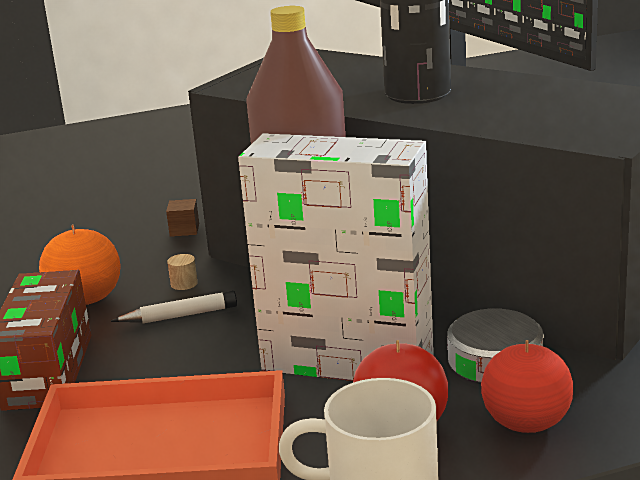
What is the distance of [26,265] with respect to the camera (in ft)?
4.262

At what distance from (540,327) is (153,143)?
79.1cm

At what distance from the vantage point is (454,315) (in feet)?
3.649

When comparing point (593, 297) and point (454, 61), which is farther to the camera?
point (454, 61)

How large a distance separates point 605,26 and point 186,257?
1446mm

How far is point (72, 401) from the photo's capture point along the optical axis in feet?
3.308

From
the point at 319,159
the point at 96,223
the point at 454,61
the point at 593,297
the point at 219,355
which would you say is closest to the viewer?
the point at 319,159

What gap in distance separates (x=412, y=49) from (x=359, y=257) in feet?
0.777

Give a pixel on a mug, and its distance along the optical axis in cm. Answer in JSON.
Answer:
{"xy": [372, 418], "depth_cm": 89.4}

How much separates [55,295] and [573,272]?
1.552 feet

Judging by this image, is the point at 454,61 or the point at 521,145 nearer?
the point at 521,145

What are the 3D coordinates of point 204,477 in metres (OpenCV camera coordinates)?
(-0.089, 0.183, 0.879)

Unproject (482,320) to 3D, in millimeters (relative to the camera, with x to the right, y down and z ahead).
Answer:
(148, 73, 1038)

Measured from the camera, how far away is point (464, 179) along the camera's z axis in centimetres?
104.4

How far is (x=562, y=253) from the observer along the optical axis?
101.4cm

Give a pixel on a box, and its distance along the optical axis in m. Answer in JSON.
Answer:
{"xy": [336, 249], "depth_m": 0.971}

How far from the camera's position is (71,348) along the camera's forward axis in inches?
41.45

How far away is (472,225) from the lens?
1.058m

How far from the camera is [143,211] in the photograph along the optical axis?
141.8 centimetres
